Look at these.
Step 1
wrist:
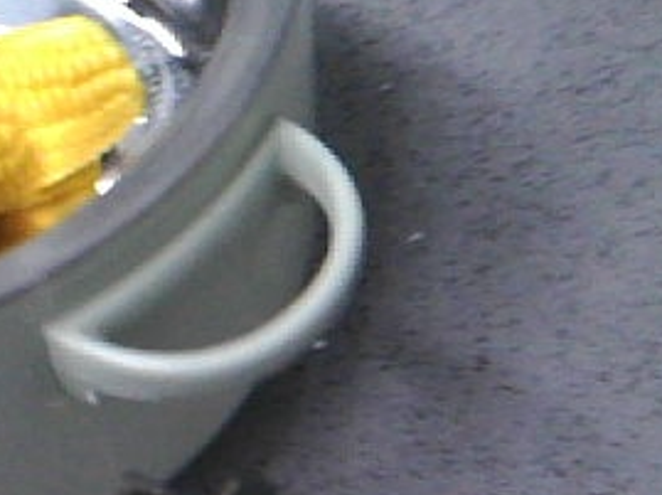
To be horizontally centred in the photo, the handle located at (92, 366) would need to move right.
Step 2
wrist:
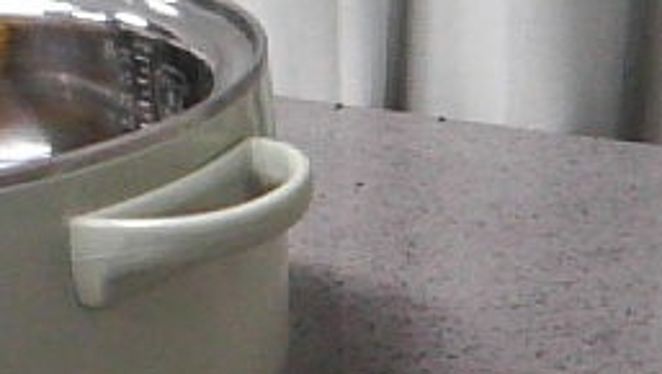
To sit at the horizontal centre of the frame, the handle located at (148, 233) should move right.
